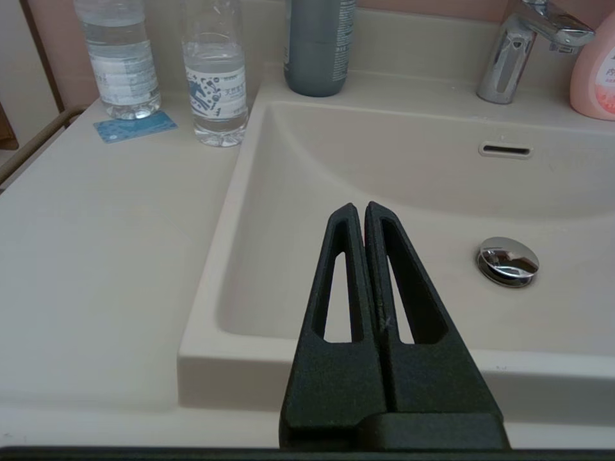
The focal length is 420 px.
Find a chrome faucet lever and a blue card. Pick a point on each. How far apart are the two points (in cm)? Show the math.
Chrome faucet lever: pixel (516, 39), depth: about 46.3 cm
Blue card: pixel (116, 130), depth: about 47.7 cm
Difference in the image plane: about 46.4 cm
Depth difference = 47.7 - 46.3 = 1.4 cm
Distance = sqrt(difference in the image plane^2 + depth difference^2) = sqrt(46.4^2 + 1.4^2) = 46.4 cm
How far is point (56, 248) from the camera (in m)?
0.339
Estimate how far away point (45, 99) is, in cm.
57.7
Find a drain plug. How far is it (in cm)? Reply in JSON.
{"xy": [507, 260], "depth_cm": 46.0}
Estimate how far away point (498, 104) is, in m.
0.514
